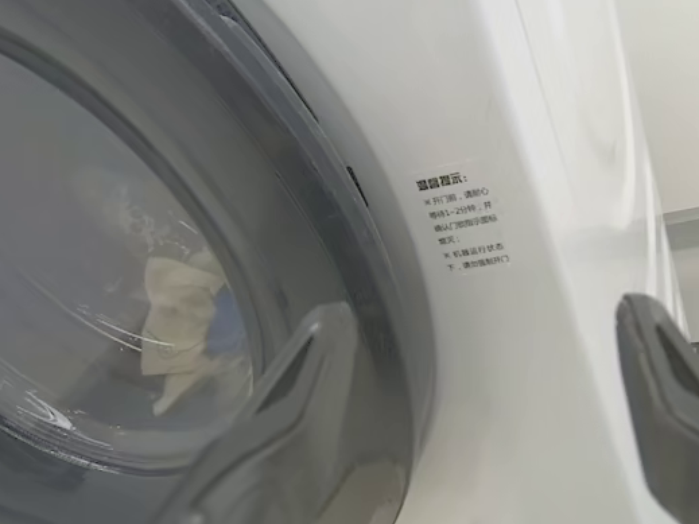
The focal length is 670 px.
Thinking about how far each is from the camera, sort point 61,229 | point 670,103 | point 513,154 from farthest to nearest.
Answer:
point 670,103 > point 61,229 > point 513,154

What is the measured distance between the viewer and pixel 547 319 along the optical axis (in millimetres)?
277

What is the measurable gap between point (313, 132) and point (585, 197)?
0.14 m

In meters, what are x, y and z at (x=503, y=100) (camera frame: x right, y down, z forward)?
(0.054, -0.059, 0.233)

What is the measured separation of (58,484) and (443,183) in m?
0.36

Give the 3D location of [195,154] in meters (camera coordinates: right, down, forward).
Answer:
(-0.057, -0.042, 0.266)

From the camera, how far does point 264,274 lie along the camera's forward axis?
0.962 ft

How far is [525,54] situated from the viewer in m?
0.26

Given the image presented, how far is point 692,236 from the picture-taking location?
2.953 feet

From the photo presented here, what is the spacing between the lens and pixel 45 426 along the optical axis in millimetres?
498

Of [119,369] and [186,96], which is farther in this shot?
[119,369]

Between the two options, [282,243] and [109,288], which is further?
[109,288]

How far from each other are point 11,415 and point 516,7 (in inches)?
17.05

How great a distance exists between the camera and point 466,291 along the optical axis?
28.4 centimetres

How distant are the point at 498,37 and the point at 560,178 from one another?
7.3cm

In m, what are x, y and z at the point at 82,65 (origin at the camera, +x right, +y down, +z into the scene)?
(-0.098, -0.073, 0.264)

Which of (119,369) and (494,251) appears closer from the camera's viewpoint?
(494,251)

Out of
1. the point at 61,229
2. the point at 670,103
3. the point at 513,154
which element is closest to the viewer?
the point at 513,154

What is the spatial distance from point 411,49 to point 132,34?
9.3 centimetres

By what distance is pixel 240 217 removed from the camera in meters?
0.28

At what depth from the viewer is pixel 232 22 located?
0.770 feet

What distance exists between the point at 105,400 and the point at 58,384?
34 mm

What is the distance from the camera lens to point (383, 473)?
31.7 centimetres
